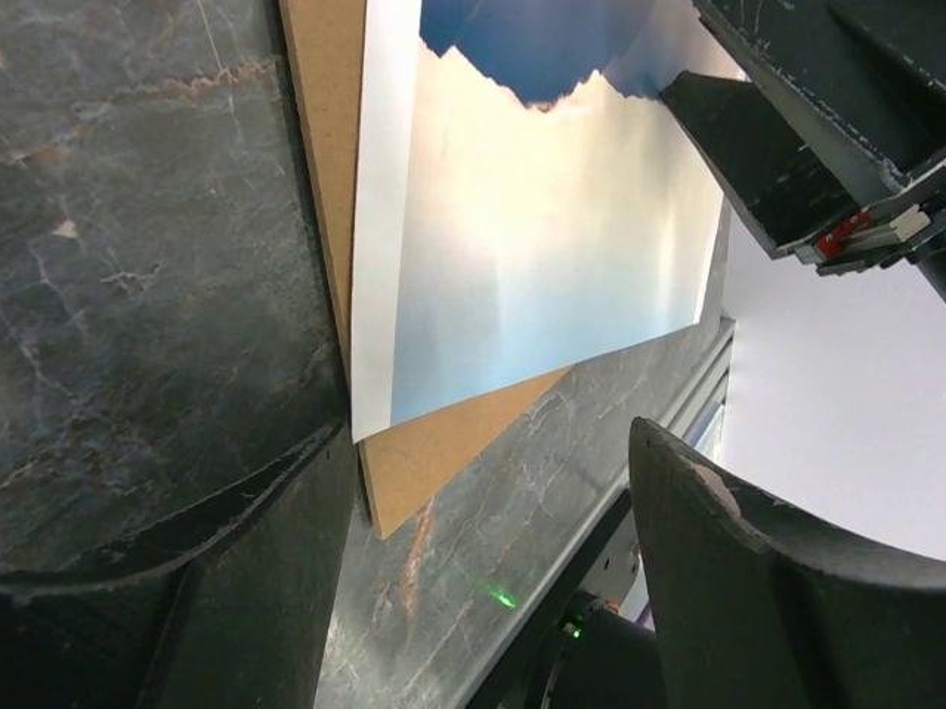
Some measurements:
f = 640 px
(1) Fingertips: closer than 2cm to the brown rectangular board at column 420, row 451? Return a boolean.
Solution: false
